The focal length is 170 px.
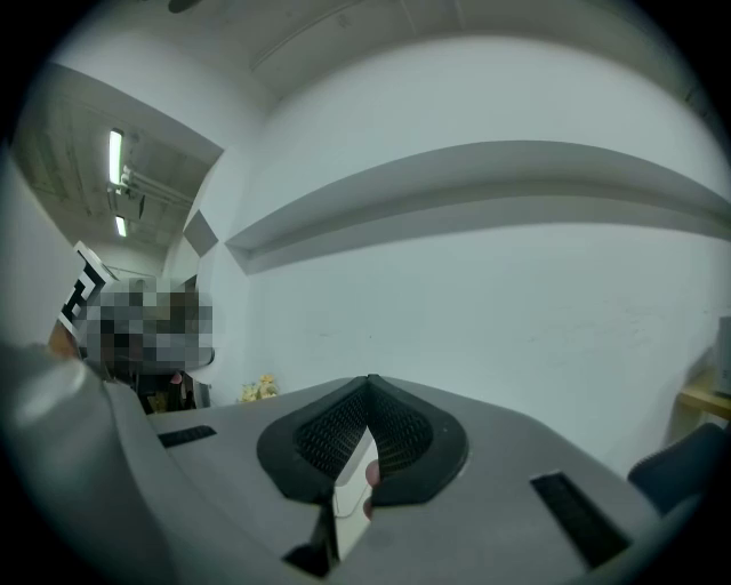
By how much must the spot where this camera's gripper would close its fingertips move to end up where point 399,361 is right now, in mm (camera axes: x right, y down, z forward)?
(94, 134, 340)

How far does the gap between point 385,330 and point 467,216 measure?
0.394 m

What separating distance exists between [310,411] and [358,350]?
18.10 inches

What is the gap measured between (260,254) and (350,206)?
0.564m

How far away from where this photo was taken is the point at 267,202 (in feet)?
1.872

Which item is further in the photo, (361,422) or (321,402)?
(361,422)

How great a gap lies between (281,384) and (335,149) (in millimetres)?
896

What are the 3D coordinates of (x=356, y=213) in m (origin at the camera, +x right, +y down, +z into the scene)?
(-0.036, -0.280, 0.570)

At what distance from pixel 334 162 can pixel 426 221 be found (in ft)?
1.080

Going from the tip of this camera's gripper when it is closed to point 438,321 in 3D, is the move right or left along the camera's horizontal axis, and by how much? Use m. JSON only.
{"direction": "right", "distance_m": 0.188}

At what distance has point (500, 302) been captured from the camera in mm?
357

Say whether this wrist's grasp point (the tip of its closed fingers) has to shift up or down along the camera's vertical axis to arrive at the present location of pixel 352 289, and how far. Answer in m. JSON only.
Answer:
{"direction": "up", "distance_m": 0.063}

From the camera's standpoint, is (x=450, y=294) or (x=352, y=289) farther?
(x=352, y=289)

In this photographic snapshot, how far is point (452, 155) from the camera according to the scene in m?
0.325

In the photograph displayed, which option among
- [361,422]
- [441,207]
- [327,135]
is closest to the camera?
[361,422]

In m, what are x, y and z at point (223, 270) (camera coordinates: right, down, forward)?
(-0.727, -0.115, 0.720)

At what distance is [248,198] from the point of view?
0.673 meters

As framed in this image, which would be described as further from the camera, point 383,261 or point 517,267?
point 383,261

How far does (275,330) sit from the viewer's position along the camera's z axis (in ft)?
2.213

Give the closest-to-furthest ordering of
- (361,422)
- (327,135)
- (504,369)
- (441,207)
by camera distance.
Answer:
(361,422) < (504,369) < (441,207) < (327,135)

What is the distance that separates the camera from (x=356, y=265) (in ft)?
1.782

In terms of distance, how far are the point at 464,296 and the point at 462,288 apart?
0.069ft

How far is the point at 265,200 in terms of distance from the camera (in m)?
0.583

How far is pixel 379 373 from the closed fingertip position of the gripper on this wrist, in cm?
40.0

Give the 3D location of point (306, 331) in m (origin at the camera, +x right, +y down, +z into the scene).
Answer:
(-0.220, 0.142, 0.598)

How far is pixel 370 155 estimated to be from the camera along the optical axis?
38.9 centimetres

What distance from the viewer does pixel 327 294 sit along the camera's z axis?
0.579 metres
